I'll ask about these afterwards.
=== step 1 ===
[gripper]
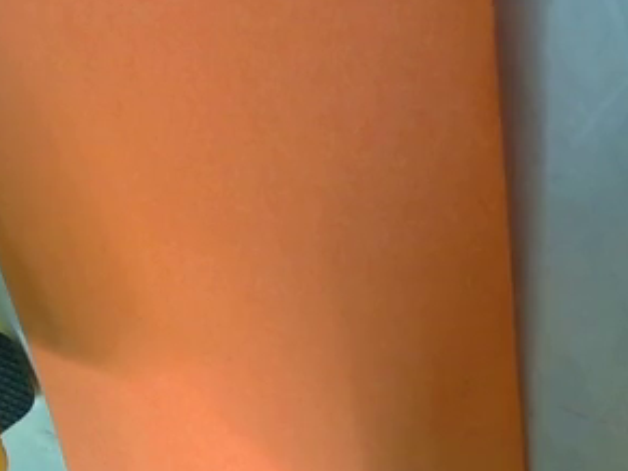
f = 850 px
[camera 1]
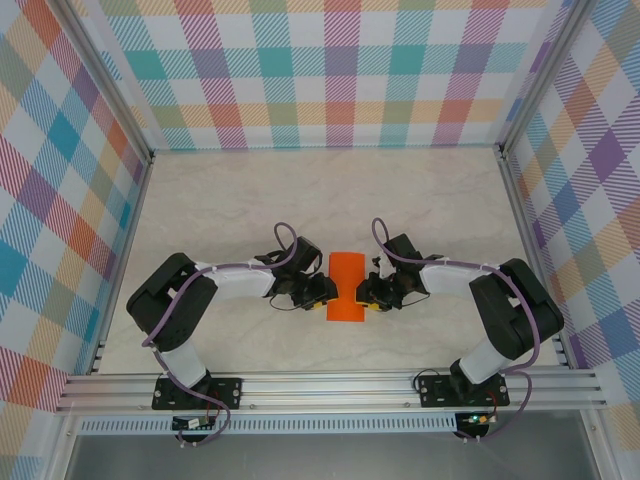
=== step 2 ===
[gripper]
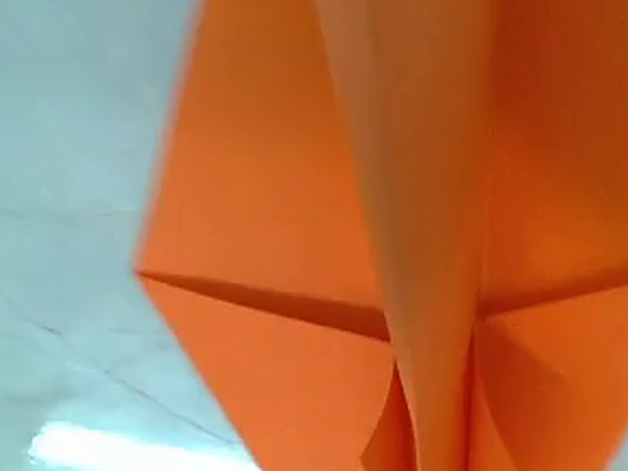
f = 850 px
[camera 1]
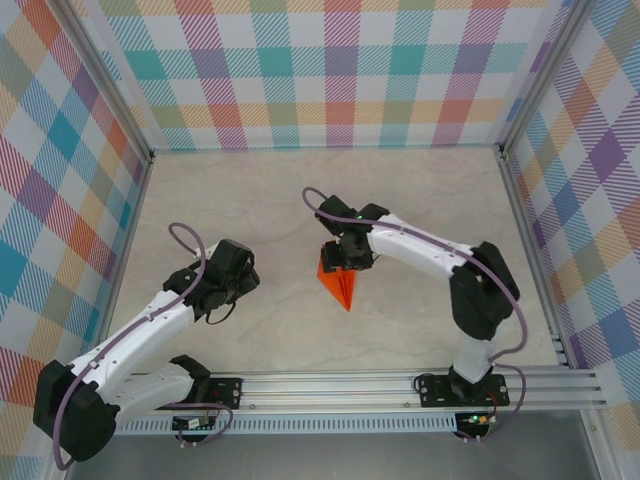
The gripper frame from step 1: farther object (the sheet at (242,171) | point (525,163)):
sheet at (242,171)
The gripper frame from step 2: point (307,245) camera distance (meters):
0.17
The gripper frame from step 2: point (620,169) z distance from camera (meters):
0.15
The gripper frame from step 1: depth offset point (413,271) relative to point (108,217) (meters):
-0.03
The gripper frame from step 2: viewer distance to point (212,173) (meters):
0.18
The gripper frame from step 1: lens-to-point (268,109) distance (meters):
0.08
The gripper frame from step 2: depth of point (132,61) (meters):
0.17
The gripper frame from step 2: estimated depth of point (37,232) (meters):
0.19
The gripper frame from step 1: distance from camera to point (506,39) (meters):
0.06
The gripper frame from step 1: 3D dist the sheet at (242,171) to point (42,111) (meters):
0.04
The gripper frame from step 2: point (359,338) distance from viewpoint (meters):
0.17
